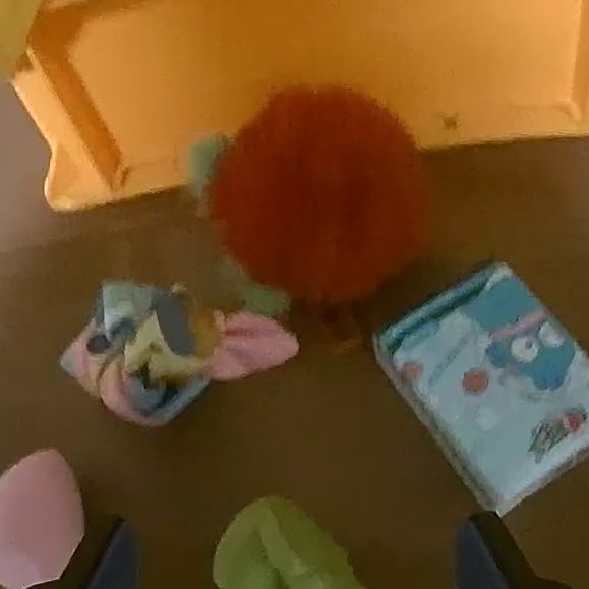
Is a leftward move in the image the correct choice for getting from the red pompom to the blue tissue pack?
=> no
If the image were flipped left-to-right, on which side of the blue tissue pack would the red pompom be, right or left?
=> right
